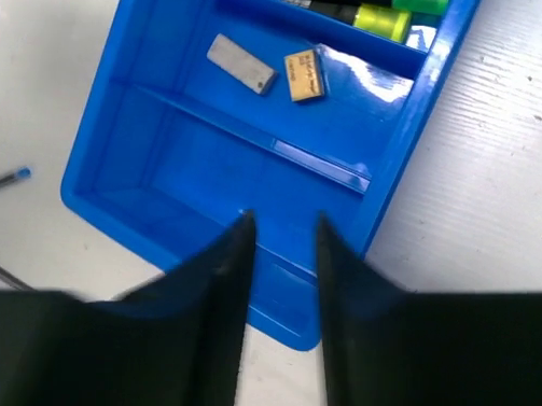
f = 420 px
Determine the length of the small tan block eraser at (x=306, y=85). 3.2 cm
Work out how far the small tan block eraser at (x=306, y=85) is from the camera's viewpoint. 29.1 cm
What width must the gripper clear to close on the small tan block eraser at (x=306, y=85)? 2.3 cm
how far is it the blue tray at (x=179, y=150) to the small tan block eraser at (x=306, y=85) 12.2 cm
